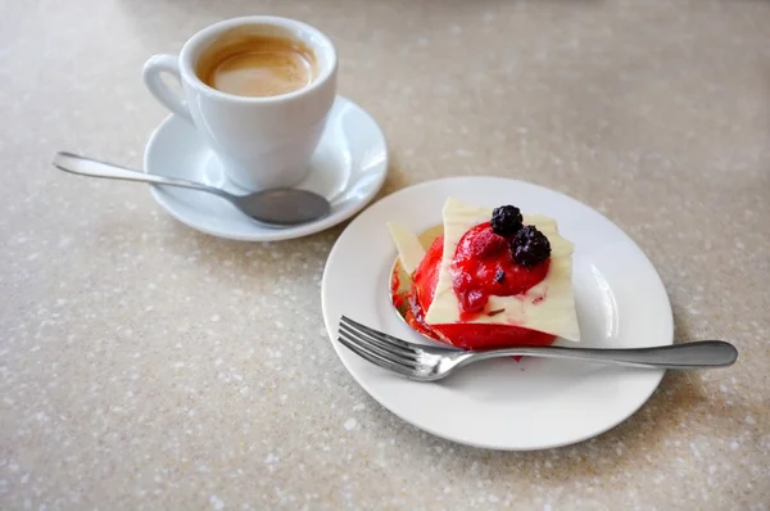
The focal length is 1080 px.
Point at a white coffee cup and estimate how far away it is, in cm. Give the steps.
Pixel: (245, 118)
Endpoints: (150, 59), (320, 136)
Span in the image = sqrt((320 - 150)^2 + (136 - 59)^2) = 187 px
True span ≈ 9.4 cm
Distance from the camera = focal length * true span / span in the image = 1080 * 9.4 / 187 = 54.3 cm
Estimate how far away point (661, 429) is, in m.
0.48
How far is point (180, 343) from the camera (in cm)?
50.3
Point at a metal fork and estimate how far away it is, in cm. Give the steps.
Pixel: (457, 358)
Endpoints: (338, 339), (734, 358)
Span in the image = sqrt((734 - 338)^2 + (358 - 339)^2) = 396 px
True span ≈ 17.5 cm
Distance from the camera = focal length * true span / span in the image = 1080 * 17.5 / 396 = 47.7 cm
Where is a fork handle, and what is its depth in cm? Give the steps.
Pixel: (630, 356)
Endpoints: (466, 353), (735, 356)
Span in the image = sqrt((735 - 466)^2 + (356 - 353)^2) = 269 px
True span ≈ 11.9 cm
Distance from the camera = focal length * true span / span in the image = 1080 * 11.9 / 269 = 47.8 cm
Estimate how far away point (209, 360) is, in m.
0.50
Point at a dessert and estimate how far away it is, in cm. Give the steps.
Pixel: (488, 279)
Endpoints: (394, 271), (571, 289)
Span in the image = sqrt((571 - 394)^2 + (289 - 271)^2) = 178 px
True span ≈ 8.0 cm
Distance from the camera = focal length * true span / span in the image = 1080 * 8.0 / 178 = 48.5 cm
